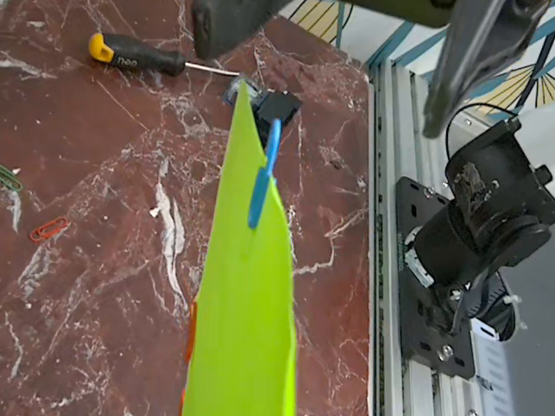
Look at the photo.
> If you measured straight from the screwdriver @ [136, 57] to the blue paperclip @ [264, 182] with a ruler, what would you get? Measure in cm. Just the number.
42.2
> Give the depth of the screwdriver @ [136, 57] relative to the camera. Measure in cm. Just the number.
50.7
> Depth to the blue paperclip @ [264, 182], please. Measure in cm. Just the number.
12.1
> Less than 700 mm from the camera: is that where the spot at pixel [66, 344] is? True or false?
true
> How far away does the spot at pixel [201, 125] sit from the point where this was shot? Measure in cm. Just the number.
52.3
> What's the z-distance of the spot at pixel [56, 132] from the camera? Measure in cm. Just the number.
44.0
